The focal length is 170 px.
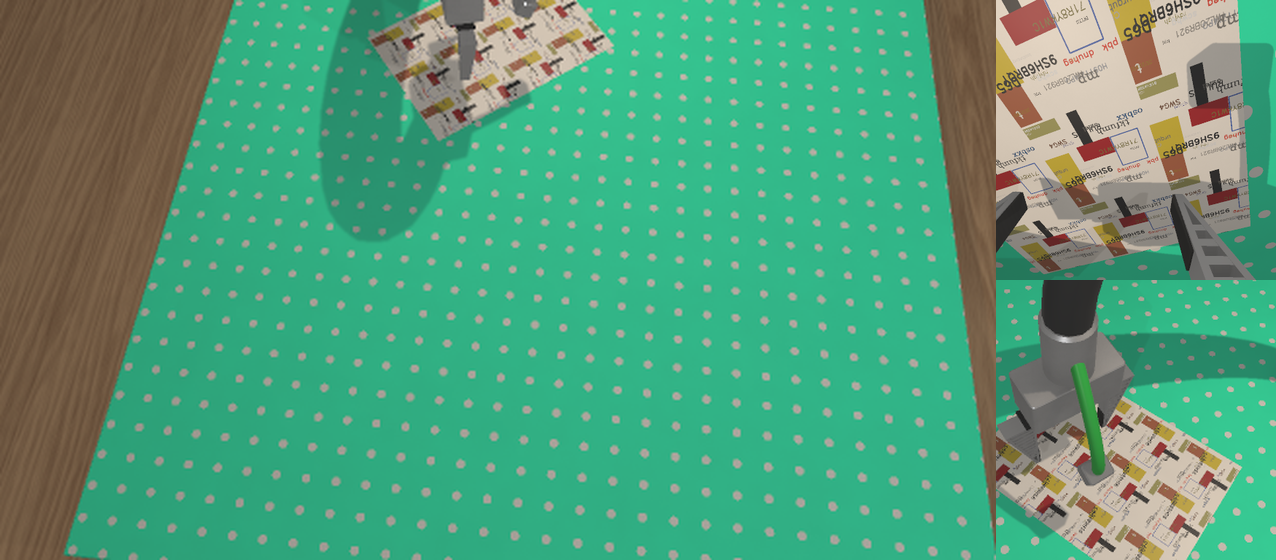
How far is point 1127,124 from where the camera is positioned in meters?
0.106

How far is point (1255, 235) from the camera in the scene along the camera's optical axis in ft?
0.537

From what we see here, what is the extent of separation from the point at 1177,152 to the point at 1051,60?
9.1 centimetres

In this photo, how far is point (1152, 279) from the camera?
0.193 meters

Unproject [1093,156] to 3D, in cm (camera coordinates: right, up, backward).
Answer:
(-2.9, -1.1, -11.5)

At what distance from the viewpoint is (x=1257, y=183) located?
0.133 metres

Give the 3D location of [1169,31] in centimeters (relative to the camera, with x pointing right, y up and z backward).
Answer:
(1.6, 5.2, -8.4)

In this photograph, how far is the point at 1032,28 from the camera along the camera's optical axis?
8.0 centimetres

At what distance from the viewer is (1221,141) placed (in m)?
0.114

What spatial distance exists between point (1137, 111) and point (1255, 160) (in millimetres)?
90

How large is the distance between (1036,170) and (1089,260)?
0.375 ft

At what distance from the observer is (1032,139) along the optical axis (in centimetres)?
10.7

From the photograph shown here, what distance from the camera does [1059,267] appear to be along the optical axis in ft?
0.571

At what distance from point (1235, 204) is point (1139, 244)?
0.092 meters

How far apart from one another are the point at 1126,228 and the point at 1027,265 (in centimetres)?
11.4

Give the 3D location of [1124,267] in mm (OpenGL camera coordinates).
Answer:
(-12, -132, -179)

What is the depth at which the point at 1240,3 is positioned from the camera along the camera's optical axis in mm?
81
